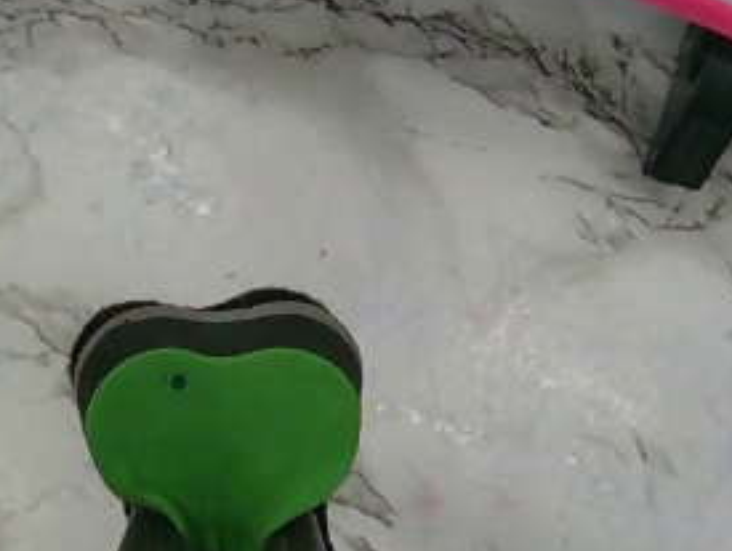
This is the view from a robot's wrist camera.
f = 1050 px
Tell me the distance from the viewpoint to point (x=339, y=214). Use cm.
26.9cm.
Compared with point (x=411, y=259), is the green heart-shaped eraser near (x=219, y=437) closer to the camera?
Yes.
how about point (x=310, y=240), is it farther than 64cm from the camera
No.
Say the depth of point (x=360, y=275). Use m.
0.268m.
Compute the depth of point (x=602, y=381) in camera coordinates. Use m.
0.266m.
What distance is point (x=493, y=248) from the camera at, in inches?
10.6in.
